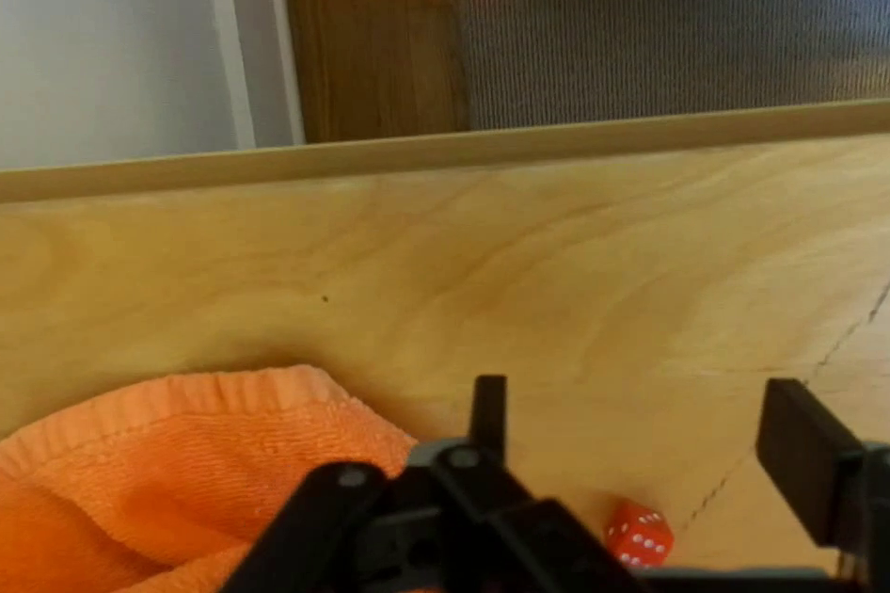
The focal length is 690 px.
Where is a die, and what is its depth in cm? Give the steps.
Pixel: (637, 530)
Edge pixels: (608, 524), (670, 550)
Size in pixels = sqrt((670 - 608)^2 + (550 - 524)^2) = 67 px
Actual size: about 2.0 cm
Depth = focal length * actual size / size in pixels = 690 * 2.0 / 67 = 20.6 cm
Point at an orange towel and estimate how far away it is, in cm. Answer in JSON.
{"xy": [76, 542], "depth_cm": 21.3}
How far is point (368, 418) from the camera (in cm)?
19.7
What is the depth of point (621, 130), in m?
0.198
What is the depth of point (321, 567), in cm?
9.3
